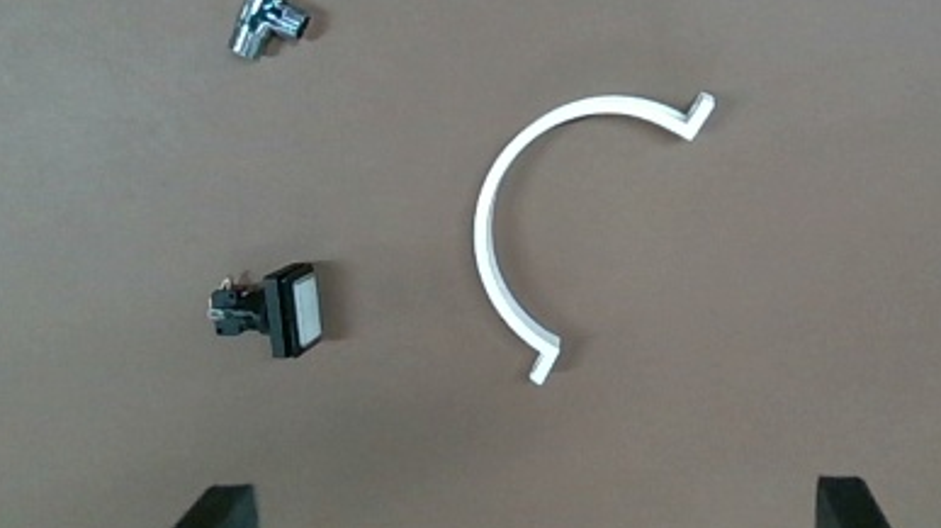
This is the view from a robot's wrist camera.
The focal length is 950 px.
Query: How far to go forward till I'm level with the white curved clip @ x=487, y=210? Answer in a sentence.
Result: Along where the gripper points, the separation between its tips and the white curved clip @ x=487, y=210 is 389mm.
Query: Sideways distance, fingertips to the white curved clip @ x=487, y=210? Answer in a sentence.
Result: Centering the tool tip on the white curved clip @ x=487, y=210 calls for a sideways translation of 57mm to the left.
